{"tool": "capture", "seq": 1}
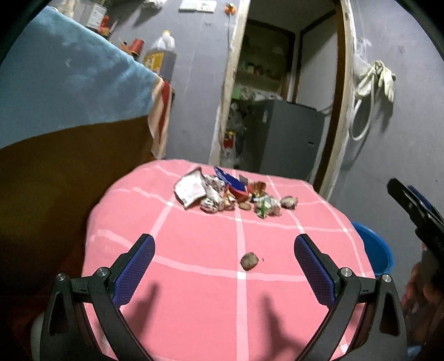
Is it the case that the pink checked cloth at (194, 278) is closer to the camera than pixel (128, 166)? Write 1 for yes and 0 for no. 1
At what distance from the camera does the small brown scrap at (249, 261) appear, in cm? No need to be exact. 17 cm
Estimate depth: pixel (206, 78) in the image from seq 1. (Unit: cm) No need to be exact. 64 cm
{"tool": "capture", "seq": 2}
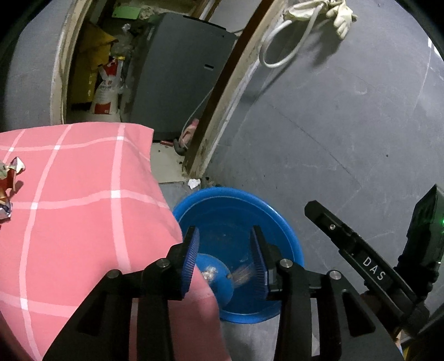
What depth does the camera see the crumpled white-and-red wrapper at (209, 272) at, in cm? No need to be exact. 47 cm
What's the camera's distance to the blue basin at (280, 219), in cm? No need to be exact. 37 cm
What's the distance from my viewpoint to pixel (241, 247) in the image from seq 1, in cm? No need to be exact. 20 cm
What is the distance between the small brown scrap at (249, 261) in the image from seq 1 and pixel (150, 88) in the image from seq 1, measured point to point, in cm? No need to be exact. 43 cm
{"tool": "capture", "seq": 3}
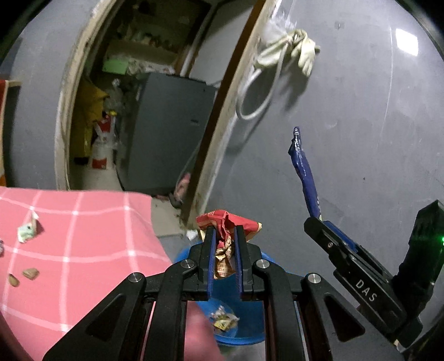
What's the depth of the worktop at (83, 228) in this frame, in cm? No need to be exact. 20 cm
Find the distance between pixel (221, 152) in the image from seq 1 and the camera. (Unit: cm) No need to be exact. 81 cm
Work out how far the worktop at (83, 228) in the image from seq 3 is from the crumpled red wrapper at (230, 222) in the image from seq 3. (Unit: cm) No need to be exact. 25 cm
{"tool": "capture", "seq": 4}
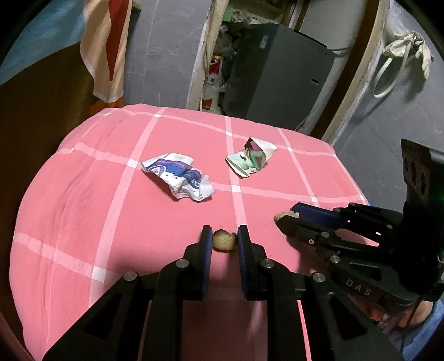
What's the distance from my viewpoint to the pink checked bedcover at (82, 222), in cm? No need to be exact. 9 cm
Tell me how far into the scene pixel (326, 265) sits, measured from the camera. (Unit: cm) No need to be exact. 9 cm
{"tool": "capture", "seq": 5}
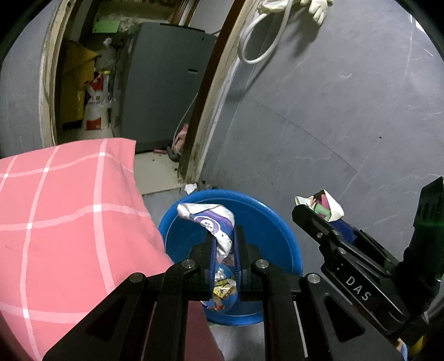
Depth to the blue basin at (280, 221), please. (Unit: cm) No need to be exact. 35 cm
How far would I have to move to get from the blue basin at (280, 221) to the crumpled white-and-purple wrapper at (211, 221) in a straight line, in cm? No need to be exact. 28 cm
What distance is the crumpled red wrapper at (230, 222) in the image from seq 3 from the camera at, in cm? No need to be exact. 12 cm
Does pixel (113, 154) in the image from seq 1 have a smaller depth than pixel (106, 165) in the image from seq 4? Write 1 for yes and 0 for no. 0
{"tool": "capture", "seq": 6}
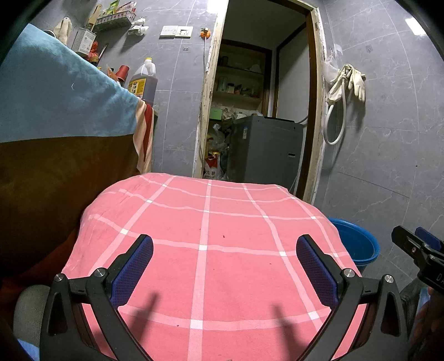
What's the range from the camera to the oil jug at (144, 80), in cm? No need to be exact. 54 cm
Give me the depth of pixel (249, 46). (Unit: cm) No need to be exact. 173 cm
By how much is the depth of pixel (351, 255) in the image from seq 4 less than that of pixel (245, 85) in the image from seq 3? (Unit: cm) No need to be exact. 48 cm
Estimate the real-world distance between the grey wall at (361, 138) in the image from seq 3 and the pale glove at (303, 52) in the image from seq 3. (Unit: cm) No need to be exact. 40 cm
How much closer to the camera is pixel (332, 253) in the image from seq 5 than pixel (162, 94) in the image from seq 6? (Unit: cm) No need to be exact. 62 cm
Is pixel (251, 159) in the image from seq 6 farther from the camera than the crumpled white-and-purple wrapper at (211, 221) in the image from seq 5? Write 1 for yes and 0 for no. 1
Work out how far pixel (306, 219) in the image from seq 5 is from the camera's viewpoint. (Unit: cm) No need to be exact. 14 cm
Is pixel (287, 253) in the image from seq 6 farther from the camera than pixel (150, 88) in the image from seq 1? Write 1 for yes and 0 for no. 0
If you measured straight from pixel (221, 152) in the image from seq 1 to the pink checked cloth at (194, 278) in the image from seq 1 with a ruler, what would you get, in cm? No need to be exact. 71 cm
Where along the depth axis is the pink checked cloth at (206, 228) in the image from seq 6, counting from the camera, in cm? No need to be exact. 24 cm
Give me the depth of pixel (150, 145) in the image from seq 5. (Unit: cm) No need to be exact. 105 cm
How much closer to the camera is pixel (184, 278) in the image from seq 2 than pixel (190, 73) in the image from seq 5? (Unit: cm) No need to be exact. 79 cm
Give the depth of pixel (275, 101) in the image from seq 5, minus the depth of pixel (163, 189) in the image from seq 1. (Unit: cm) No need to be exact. 33 cm
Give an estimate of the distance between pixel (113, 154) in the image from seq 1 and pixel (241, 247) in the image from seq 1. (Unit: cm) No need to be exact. 27 cm
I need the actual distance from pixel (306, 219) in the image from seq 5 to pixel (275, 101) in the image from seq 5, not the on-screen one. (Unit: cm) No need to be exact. 62 cm
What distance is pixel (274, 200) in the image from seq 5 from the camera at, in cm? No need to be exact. 70 cm
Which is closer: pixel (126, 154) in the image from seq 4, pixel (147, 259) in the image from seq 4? Pixel (147, 259) in the image from seq 4
